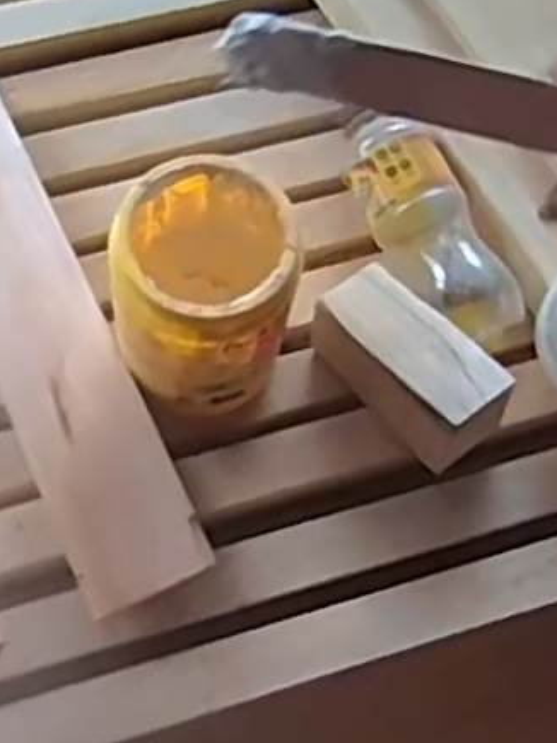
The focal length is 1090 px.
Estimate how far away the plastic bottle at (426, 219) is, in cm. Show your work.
Edge pixels: (357, 115), (496, 355)
True size ≈ 16.6 cm
Size in the image = √((496 − 357)² + (355 − 115)²) = 277 px
Depth = focal length × true size / size in the image = 1090 × 16.6 / 277 = 65.3 cm
